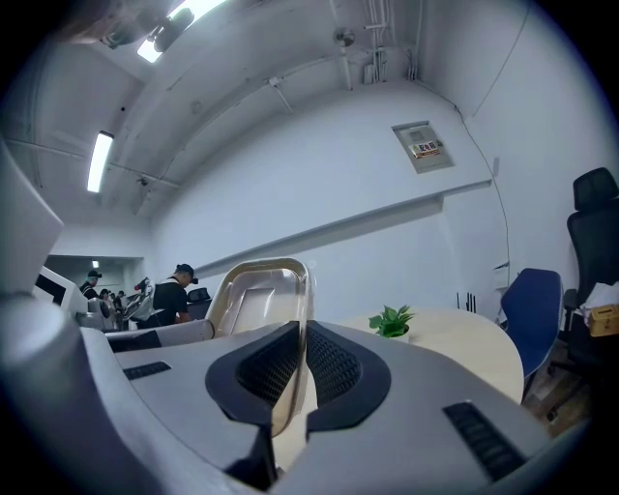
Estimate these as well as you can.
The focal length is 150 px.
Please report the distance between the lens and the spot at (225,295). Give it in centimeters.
14.8 centimeters
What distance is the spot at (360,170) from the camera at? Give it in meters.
1.135 meters
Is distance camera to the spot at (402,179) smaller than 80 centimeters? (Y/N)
N
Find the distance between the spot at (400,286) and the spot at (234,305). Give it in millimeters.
1348 millimeters
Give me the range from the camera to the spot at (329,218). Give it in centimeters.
120.7 centimeters
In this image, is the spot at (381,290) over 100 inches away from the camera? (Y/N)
N
